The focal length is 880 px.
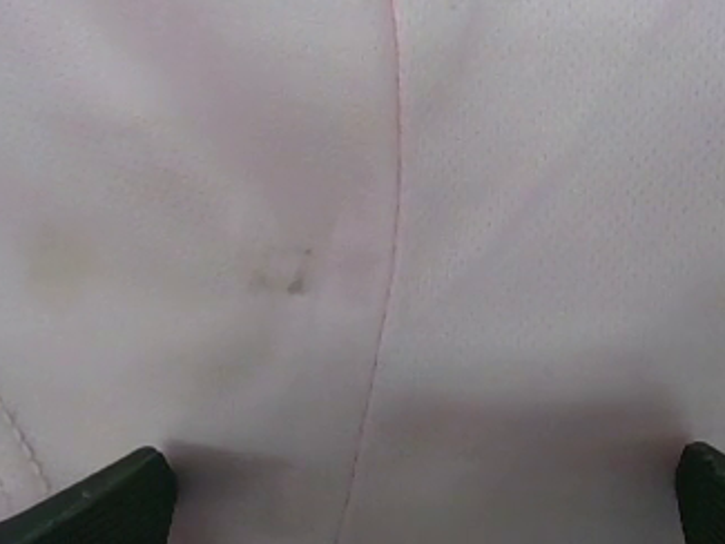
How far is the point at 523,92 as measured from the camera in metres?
0.143

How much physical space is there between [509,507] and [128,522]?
0.202 ft

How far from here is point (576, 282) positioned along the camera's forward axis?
14.1 centimetres

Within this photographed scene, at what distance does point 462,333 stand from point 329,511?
1.53 inches

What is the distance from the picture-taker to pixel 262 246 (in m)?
0.147

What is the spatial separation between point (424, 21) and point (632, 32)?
0.110ft

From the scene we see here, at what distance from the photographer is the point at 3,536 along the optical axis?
0.349 feet

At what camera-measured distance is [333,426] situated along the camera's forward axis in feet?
0.482

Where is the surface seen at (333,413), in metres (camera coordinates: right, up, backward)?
(-0.005, -0.024, -0.147)

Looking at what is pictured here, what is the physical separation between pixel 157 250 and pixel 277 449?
0.126 ft

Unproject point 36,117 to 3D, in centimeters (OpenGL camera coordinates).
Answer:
(-5.1, 2.4, -14.8)

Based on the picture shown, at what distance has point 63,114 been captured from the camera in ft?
0.483

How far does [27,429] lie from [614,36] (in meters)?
0.117

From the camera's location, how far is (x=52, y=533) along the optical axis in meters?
0.109

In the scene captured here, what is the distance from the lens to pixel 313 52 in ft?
0.471

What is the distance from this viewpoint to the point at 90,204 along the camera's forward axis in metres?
0.149

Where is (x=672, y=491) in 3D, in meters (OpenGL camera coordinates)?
(0.053, -0.038, -0.143)

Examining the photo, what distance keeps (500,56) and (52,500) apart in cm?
9.5
